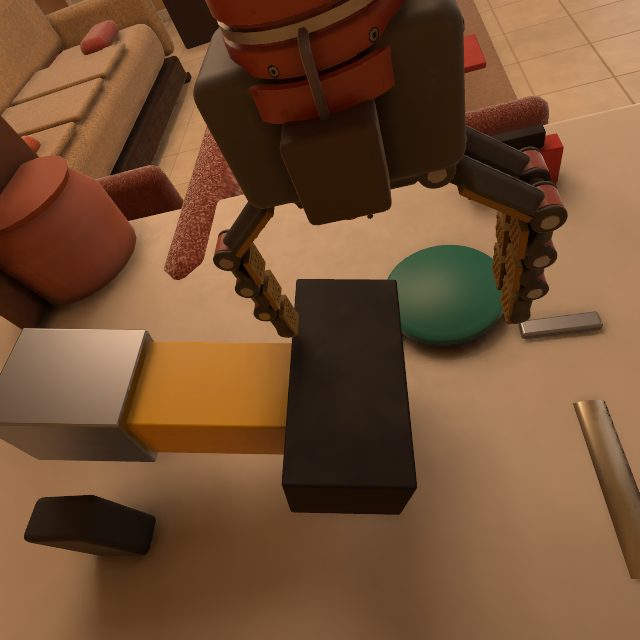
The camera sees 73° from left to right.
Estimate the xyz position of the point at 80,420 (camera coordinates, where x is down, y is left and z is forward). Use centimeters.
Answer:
(6.9, 16.3, 29.6)

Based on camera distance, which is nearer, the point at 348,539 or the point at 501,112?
the point at 348,539

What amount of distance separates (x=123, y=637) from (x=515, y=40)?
3.008 meters

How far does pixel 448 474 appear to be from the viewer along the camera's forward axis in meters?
0.370

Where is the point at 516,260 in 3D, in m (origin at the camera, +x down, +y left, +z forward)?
(-0.030, -0.100, 0.221)

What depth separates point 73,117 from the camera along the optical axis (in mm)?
2201

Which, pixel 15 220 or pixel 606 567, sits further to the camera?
pixel 15 220

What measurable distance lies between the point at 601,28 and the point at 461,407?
109.22 inches

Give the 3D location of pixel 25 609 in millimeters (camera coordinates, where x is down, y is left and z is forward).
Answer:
(273, 277, 409)

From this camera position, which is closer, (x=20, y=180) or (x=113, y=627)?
(x=113, y=627)

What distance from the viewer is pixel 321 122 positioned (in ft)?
0.457

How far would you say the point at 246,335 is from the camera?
0.521m

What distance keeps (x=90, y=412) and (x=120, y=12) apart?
3.594m

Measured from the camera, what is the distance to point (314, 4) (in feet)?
0.389

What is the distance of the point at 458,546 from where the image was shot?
33.9cm

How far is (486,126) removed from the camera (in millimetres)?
1142

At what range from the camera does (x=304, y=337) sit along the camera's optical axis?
0.314m

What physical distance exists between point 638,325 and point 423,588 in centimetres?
29.7

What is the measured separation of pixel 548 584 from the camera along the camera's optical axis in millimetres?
310

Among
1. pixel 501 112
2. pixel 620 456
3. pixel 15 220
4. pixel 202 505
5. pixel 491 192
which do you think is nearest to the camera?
pixel 491 192

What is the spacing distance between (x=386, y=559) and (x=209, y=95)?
13.65 inches

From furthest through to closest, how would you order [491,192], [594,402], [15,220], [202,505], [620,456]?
[15,220] → [202,505] → [594,402] → [620,456] → [491,192]

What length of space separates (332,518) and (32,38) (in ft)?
12.062
